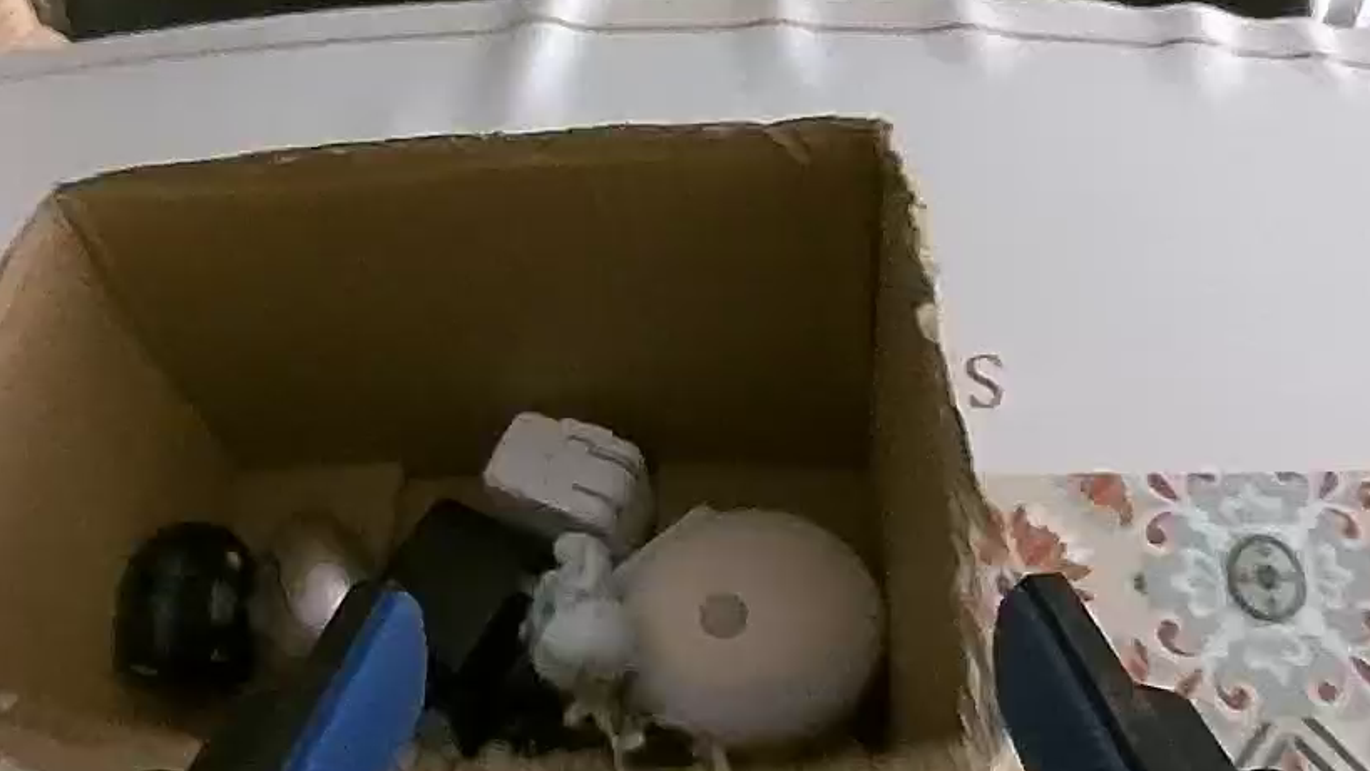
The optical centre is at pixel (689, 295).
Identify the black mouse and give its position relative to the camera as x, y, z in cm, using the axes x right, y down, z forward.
[-15.5, 8.1, 27.4]
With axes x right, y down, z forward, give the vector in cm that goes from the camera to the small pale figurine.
[-3.1, 7.6, 25.6]
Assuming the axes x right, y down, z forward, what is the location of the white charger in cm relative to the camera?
[-4.0, 4.3, 30.0]
